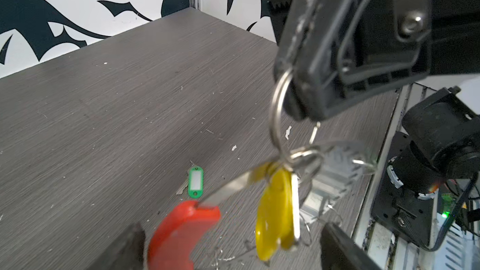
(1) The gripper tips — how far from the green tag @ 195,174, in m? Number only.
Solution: 0.277
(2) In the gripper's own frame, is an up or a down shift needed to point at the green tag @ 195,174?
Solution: down
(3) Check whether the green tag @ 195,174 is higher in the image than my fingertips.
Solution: yes
